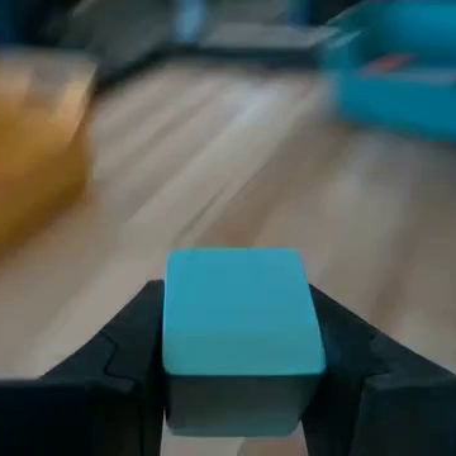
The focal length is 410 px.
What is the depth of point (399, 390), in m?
0.057
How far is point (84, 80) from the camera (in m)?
0.312
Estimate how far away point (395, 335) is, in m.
0.195
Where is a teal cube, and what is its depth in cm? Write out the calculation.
Position in the image: (240, 316)
Edge pixels: (162, 343), (322, 343)
Apparent size = 322 - 162 = 160 px
True size ≈ 3.0 cm
Depth = focal length × true size / apparent size = 410 × 3.0 / 160 = 7.7 cm
